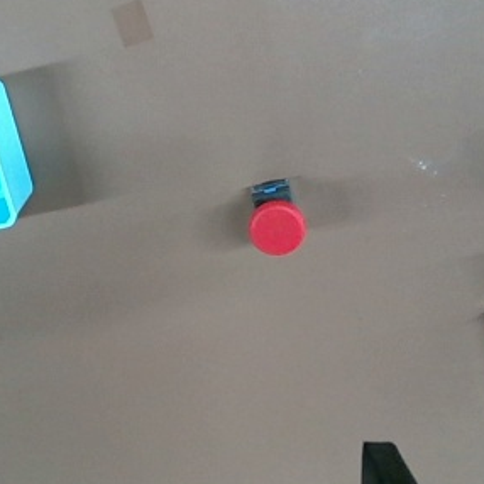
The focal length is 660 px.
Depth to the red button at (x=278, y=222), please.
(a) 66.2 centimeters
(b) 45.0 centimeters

(b) 45.0 centimeters

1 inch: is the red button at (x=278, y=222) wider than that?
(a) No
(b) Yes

(b) Yes

